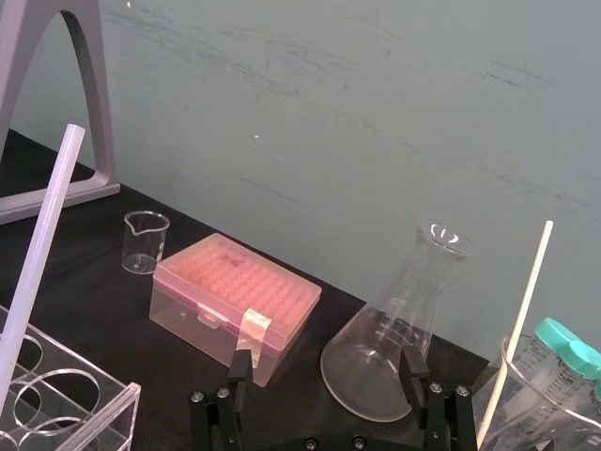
How far does the camera sit from the spot at (382, 92)? Answer in a sentence.
From the look of it, the spot at (382, 92) is 0.593 m from the camera.
What's the depth of the spot at (359, 125) in this frame? Answer in a sentence.
In this image, the depth of the spot at (359, 125) is roughly 0.621 m.
how much farther is the spot at (274, 178) compared to the spot at (173, 352)
Answer in a sentence.
The depth gap between the spot at (173, 352) and the farther spot at (274, 178) is 0.425 m.
Would the spot at (267, 272) be farther from the viewpoint than the spot at (48, 194)?
yes
How far off is the spot at (343, 23) from whoever took this picture? Answer in a sentence.
The distance from the camera to the spot at (343, 23) comes out to 0.578 m.
